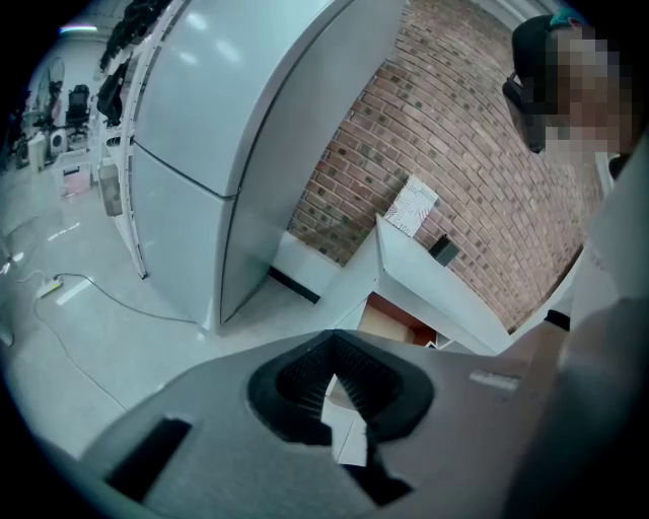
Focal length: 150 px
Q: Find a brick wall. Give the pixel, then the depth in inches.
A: x=437, y=131, 20.4 inches
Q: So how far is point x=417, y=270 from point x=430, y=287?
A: Somewhere around 2.2 inches.
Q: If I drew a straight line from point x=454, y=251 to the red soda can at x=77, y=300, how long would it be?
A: I don't see a red soda can.
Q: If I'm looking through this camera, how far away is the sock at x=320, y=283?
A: I can't spot any sock.
